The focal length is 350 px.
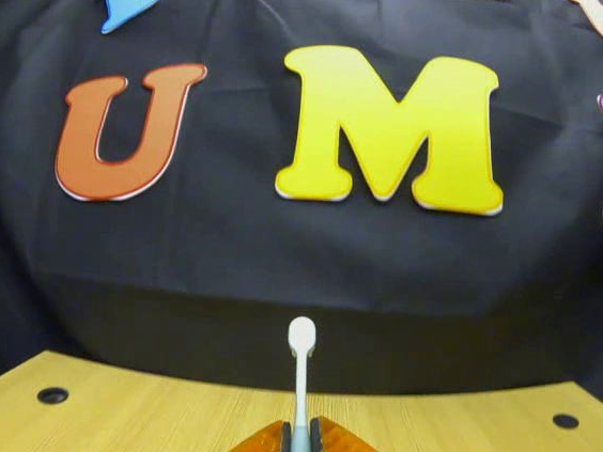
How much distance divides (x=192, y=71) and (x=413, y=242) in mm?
481

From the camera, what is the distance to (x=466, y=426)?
357mm

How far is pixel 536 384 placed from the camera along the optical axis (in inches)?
17.81

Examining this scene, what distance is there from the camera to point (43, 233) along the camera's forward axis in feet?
1.608

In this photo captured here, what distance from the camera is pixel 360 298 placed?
466 mm

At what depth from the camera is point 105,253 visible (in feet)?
1.602

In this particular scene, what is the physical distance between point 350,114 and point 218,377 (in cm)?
49.9

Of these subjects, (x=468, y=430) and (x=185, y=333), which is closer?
(x=468, y=430)

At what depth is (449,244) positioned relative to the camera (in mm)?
466

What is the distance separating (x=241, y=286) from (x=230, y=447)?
0.251 m

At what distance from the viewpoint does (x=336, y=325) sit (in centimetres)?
46.6

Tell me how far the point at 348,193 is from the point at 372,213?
0.047 meters

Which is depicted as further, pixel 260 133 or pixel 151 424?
pixel 260 133

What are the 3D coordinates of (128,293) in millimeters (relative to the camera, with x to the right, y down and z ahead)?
(-273, 111, 480)

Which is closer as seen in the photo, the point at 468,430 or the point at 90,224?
the point at 468,430

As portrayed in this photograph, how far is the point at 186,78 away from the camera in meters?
0.517

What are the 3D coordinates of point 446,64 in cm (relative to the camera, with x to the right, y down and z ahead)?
(23.2, -31.4, 47.3)
